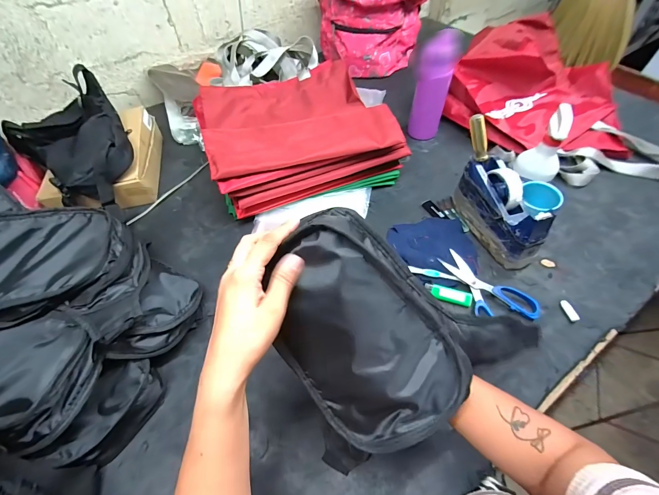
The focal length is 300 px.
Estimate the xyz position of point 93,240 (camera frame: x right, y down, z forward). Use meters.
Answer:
(-0.371, -0.011, 0.468)

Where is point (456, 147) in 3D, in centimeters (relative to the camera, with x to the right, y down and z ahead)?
(32.7, -25.7, 77.0)

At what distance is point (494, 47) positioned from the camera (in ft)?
2.888

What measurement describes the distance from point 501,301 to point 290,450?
407 millimetres

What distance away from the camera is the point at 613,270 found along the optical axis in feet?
1.782

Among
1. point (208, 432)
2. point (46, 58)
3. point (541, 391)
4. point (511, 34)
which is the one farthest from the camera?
point (511, 34)

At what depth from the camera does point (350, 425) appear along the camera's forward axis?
32.0 cm

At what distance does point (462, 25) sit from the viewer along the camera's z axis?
1384 millimetres

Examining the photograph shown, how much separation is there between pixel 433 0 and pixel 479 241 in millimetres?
1268

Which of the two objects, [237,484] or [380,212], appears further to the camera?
[380,212]

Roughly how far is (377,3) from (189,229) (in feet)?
2.662

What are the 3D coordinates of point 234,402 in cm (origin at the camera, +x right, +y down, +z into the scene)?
(-7.7, 12.6, 24.2)

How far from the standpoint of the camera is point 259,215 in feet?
2.115

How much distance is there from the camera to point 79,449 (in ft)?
1.226

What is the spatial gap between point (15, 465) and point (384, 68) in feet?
3.942

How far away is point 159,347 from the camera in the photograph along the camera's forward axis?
17.24 inches

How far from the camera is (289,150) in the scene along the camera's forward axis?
0.593 metres

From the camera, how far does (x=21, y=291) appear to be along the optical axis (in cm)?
41.1

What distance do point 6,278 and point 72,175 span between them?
25.0 cm

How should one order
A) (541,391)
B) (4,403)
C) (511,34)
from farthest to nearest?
1. (511,34)
2. (541,391)
3. (4,403)

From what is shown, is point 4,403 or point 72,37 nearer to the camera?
point 4,403

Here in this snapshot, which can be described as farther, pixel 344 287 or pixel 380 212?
pixel 380 212

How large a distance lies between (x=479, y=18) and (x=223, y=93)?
1.400 metres
